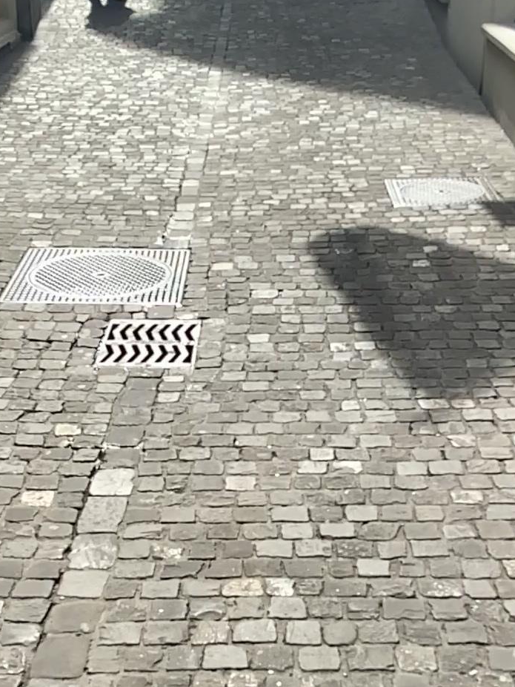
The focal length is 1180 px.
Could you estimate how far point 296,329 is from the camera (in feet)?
15.4

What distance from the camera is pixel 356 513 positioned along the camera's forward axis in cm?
328

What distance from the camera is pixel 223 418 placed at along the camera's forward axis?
12.9 feet

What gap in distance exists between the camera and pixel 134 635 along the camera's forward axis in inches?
107

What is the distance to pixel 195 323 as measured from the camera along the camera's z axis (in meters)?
4.75

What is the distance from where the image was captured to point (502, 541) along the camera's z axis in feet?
10.2

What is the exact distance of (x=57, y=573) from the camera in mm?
2982

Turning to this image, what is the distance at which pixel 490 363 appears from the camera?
14.4ft

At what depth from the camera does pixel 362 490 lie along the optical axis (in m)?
3.41
